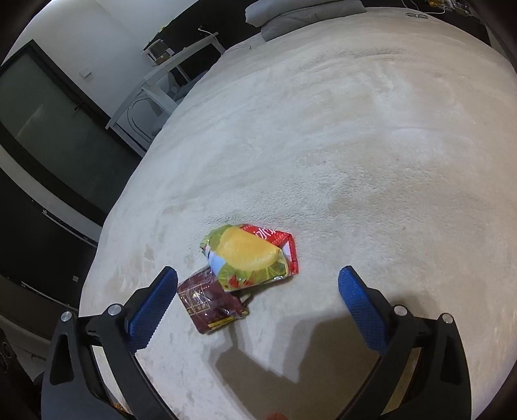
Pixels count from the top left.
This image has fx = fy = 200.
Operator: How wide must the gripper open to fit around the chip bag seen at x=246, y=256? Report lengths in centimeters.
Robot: roughly 4.7 cm
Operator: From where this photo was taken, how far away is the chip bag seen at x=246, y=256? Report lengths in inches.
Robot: The chip bag seen at x=246, y=256 sits about 5.3 in away.
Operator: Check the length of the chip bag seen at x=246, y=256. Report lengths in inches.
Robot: I'd guess 2.6 in.
